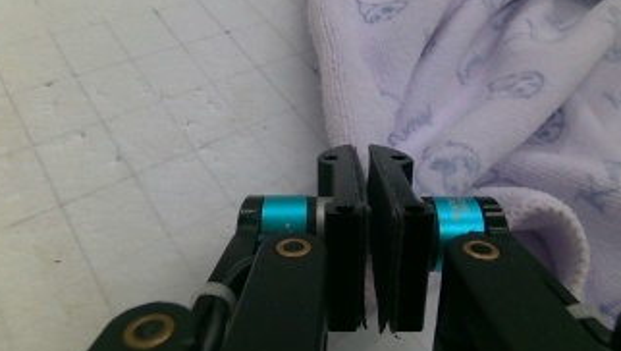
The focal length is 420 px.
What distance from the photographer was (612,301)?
0.12 meters

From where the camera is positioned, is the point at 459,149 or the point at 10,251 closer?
the point at 10,251

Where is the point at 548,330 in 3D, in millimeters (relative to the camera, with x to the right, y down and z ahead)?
(31, 20, 54)

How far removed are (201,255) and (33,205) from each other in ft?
0.16

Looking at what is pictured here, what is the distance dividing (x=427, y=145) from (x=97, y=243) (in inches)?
4.07

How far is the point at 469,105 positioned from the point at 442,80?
1.6cm

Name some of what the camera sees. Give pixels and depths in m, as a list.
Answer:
- cloth (529, 76): 0.162 m

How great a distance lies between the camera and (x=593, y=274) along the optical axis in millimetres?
122

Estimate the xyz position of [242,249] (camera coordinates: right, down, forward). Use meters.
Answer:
(-0.013, 0.014, 0.078)

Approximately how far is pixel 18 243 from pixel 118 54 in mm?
76

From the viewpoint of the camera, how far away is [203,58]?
0.525ft

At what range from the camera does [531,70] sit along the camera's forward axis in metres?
0.16

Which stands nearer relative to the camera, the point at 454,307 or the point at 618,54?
the point at 454,307

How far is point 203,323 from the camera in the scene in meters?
0.06

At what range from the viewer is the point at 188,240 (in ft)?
0.39

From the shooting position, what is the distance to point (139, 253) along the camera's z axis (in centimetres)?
11.3

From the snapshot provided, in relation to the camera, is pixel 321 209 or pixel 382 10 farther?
pixel 382 10

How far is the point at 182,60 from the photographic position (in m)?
0.16
